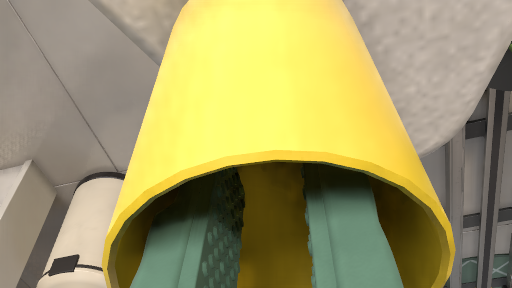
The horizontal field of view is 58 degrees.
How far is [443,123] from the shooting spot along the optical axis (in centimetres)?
19.7

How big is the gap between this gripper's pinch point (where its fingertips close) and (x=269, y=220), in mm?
30

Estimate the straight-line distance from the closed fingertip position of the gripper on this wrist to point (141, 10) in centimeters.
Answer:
6.4

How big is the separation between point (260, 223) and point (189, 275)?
0.224 feet

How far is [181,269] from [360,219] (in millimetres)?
34

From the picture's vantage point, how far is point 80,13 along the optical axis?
1.08 meters

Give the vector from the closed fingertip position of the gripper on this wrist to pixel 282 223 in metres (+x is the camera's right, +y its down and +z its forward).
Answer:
(0.004, 0.030, 0.004)

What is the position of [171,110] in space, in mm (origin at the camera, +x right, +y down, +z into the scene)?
(-18, -7, 95)

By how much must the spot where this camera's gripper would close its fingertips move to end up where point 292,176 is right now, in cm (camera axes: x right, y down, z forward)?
(0.9, 1.6, 1.8)

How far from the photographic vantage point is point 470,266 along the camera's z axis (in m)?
1.74

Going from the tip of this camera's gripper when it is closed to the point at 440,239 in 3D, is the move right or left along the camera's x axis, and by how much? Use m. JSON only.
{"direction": "right", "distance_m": 0.031}

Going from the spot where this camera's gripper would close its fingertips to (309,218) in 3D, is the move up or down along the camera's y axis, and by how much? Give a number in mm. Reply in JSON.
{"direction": "down", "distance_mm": 18}

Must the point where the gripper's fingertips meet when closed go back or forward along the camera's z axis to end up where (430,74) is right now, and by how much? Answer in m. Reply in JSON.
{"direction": "forward", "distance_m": 0.035}

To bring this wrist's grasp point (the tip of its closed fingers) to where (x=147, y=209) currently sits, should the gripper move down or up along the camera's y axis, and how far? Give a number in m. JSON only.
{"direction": "down", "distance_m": 0.021}

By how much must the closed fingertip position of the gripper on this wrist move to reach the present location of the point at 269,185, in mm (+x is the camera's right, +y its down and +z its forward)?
(0, 19, 17)

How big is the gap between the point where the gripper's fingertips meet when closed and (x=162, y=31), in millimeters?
58

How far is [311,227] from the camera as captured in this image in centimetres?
8.5

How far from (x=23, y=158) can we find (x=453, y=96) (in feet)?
4.62

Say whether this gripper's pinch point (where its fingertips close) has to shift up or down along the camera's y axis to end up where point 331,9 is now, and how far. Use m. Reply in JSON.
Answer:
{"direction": "up", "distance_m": 0.034}

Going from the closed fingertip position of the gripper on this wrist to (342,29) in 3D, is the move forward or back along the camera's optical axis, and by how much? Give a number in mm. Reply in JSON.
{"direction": "back", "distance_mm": 24}
